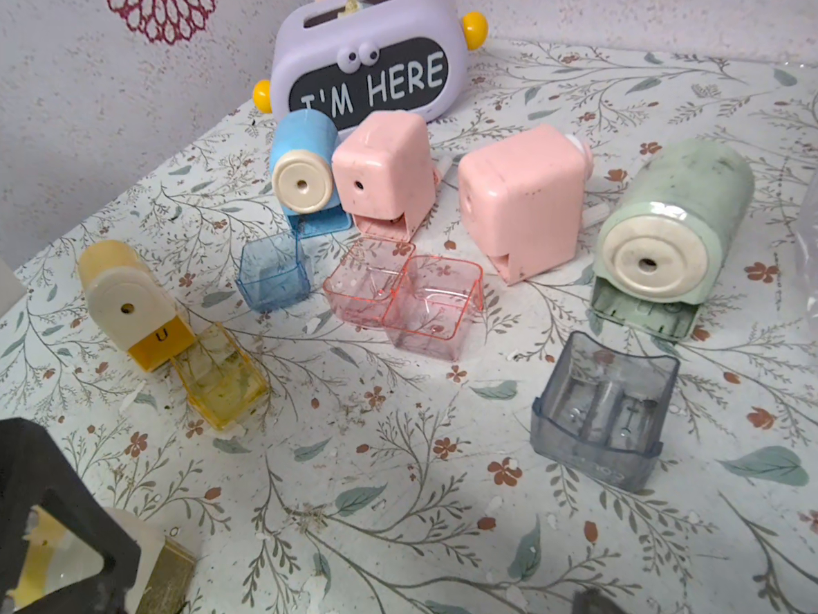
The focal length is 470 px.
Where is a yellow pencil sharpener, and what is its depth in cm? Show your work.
Location: (131, 307)
Endpoints: (99, 325), (158, 283)
Span in pixels = √((158 - 99)² + (325 - 283)²) = 72 px
Physical span ≈ 4.8 cm
Distance = focal length · physical span / span in pixels = 470 · 4.8 / 72 = 31.3 cm
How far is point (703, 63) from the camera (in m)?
0.424
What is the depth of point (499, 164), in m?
0.286
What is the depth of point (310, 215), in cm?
41.5
